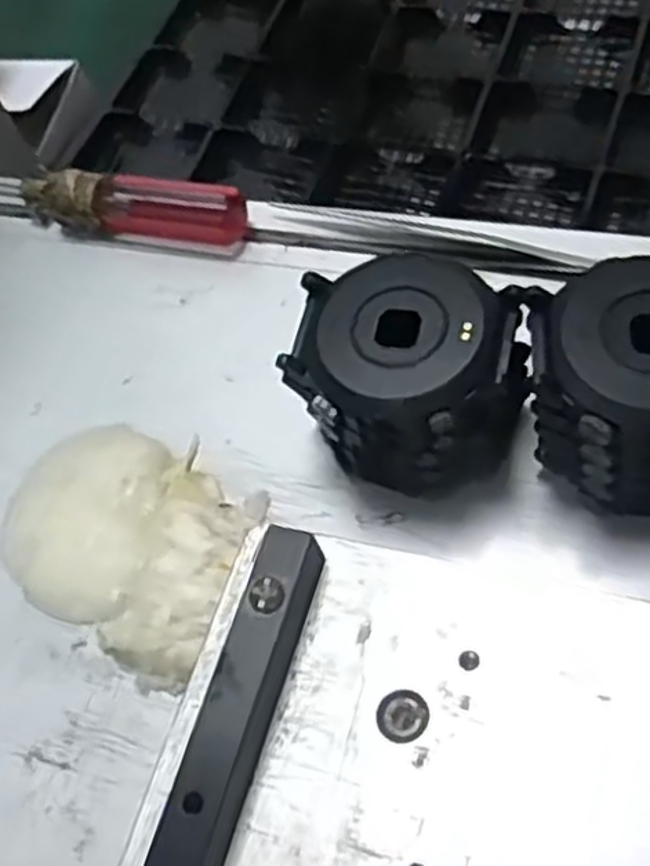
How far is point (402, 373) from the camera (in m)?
0.212
